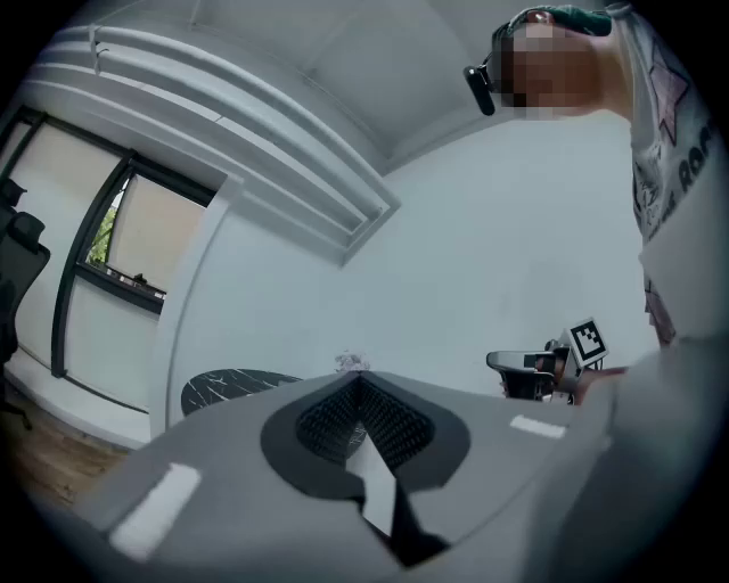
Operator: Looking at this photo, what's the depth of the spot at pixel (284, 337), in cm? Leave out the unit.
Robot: 108.4
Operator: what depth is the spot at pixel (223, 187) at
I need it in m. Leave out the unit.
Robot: 0.795
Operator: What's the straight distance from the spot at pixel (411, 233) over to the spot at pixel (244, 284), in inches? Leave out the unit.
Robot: 42.7
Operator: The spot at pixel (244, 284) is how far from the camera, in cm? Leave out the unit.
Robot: 93.5
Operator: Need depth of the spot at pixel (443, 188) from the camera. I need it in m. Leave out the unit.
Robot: 0.961
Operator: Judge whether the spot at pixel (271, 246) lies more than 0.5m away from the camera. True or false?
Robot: true
